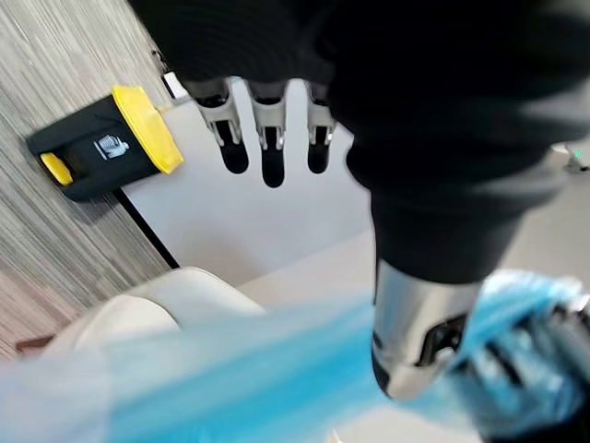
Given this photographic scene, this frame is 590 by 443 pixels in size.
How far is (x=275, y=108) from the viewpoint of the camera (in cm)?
14.4

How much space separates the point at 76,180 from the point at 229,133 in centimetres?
120.0

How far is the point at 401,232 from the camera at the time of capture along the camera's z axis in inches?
2.41

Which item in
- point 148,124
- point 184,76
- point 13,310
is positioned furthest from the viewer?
point 148,124

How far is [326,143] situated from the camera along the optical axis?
0.527ft

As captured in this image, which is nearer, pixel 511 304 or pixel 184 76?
pixel 184 76

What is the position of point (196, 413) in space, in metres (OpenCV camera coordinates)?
(-0.060, 0.102, 0.154)

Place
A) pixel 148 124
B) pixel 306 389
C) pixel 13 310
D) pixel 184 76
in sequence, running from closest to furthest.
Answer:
pixel 184 76, pixel 306 389, pixel 13 310, pixel 148 124

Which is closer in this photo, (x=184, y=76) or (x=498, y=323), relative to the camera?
(x=184, y=76)

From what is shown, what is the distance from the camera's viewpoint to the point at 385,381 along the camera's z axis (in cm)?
8.9

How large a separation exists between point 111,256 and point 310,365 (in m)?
1.371

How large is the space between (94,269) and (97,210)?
11.83 inches

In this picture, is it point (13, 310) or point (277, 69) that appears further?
point (13, 310)

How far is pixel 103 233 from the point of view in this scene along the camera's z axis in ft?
4.034

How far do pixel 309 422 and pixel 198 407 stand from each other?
6.4 centimetres

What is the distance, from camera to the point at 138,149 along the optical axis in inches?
39.92

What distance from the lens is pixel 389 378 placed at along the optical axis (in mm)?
87

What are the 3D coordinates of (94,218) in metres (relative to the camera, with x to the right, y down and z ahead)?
(-0.920, -0.047, 1.213)

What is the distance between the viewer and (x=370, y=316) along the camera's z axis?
161 millimetres

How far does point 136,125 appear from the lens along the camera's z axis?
3.306ft

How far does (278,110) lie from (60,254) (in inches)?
46.47

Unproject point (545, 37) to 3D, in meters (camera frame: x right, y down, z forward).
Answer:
(0.033, -0.027, 0.038)

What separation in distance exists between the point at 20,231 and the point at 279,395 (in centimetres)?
111.7
